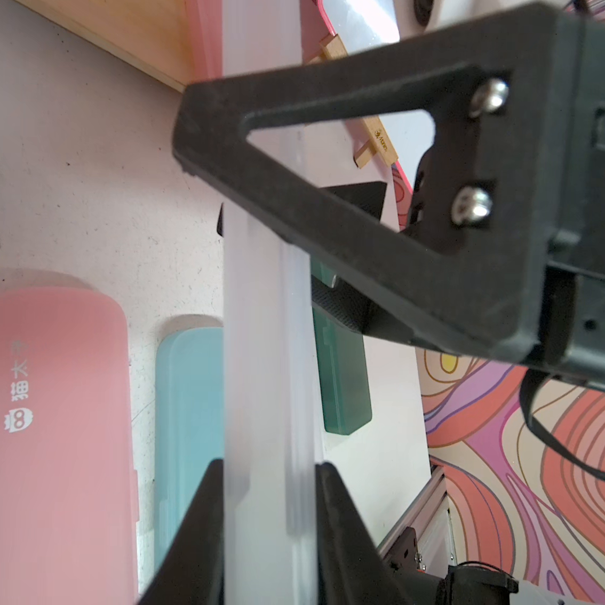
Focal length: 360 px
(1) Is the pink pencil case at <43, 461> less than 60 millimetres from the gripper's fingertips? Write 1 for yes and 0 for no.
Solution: 0
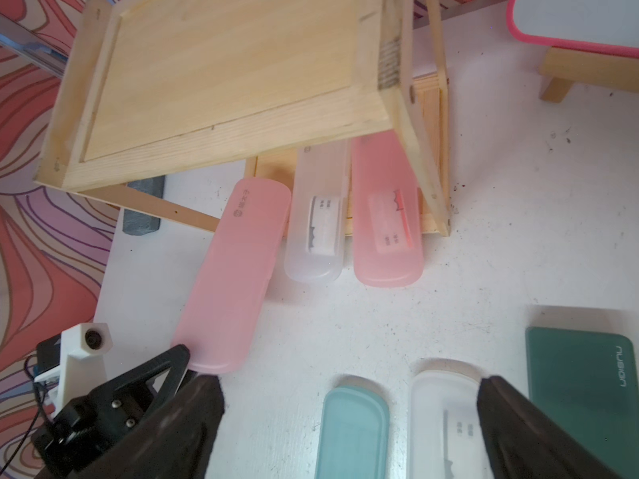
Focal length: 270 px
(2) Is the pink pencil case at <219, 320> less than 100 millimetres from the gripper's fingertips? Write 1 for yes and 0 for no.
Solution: 0
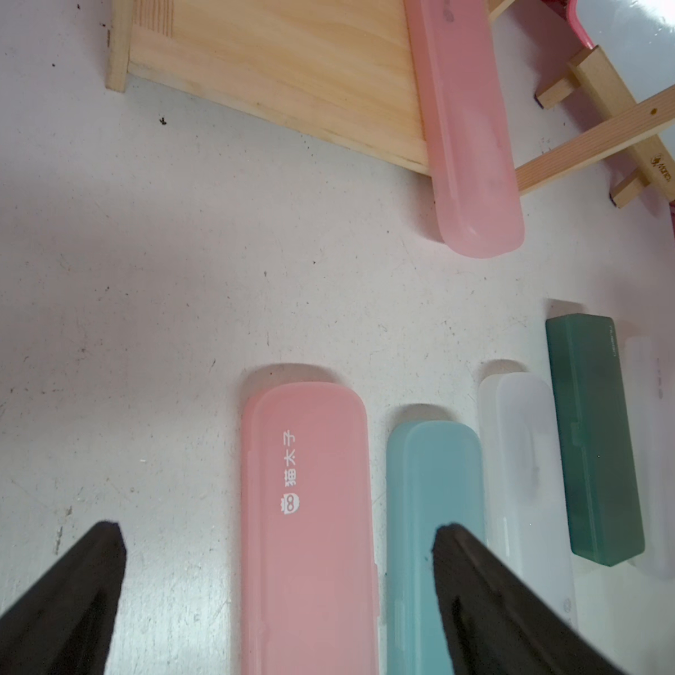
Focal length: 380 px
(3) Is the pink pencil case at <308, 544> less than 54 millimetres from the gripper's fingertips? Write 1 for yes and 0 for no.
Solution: 0
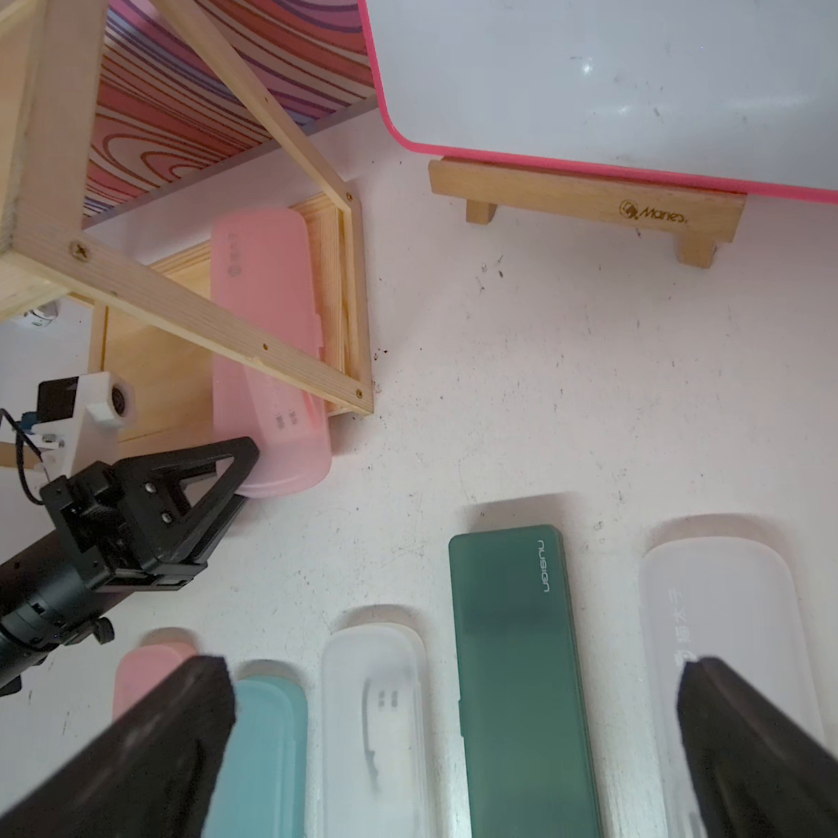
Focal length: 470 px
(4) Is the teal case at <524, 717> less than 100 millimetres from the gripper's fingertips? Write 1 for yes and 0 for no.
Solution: 0
